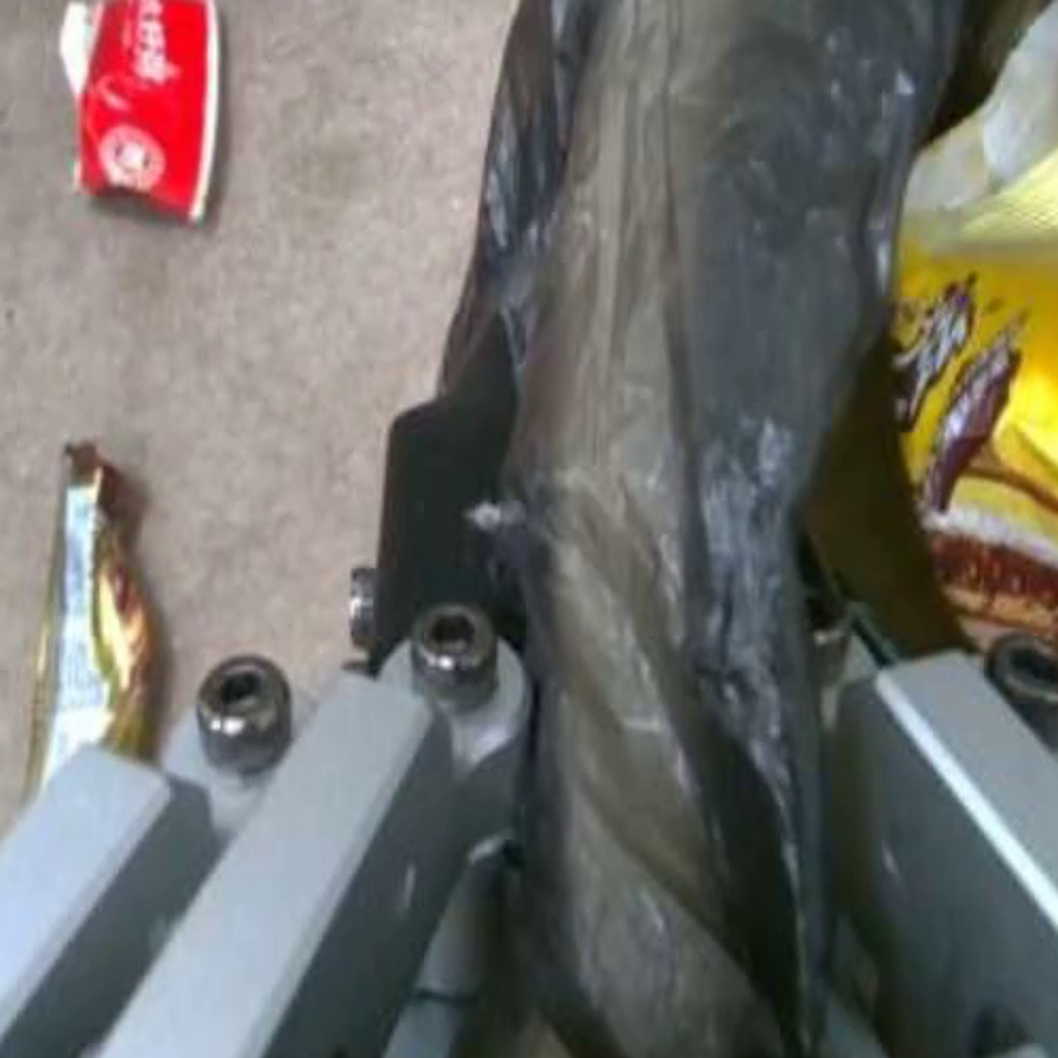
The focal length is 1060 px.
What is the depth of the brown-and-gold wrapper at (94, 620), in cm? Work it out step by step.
Actual size ≈ 5.7 cm
Opposite edges: (51, 618), (154, 624)
Size in pixels = √((154 − 51)² + (624 − 618)²) = 103 px
Depth = focal length × actual size ÷ size in pixels = 1060 × 5.7 ÷ 103 = 58.7 cm
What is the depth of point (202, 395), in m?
0.648
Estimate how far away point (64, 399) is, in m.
0.666
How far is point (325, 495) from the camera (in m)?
0.602
